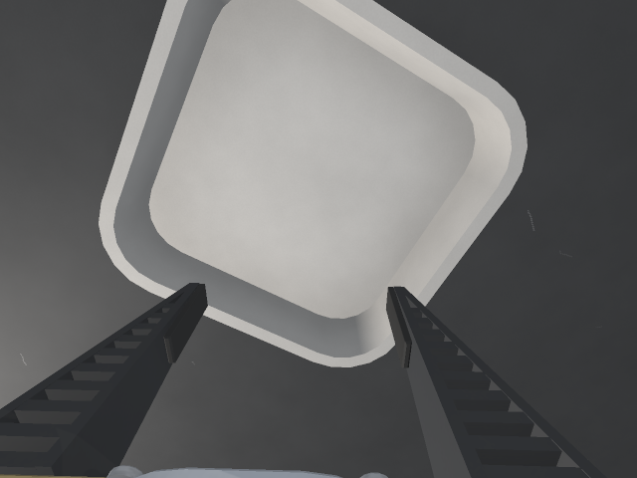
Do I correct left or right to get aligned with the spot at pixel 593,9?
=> I'm going with right.
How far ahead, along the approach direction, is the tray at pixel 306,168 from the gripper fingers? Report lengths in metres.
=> 0.108 m in the pointing direction.
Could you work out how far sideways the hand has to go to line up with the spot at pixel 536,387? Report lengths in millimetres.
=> Should be 179 mm right.
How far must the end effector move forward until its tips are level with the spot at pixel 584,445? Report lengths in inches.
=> 4.5 in forward.
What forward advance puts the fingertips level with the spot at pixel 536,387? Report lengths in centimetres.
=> Still 11.3 cm.
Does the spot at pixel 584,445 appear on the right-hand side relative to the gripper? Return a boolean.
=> True
